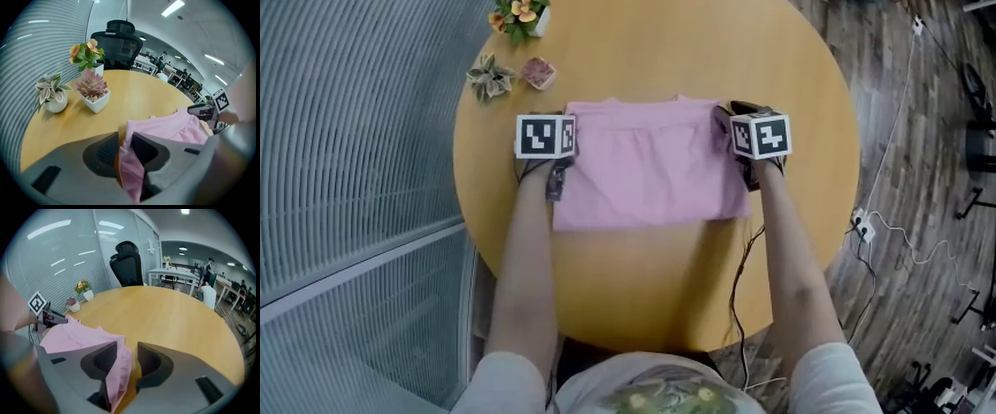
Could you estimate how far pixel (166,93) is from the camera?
12.2 inches
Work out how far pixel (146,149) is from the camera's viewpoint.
2.7 inches
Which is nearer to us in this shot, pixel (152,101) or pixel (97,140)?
pixel (97,140)
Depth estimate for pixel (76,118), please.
4.3 inches
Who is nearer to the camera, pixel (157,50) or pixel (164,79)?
pixel (164,79)
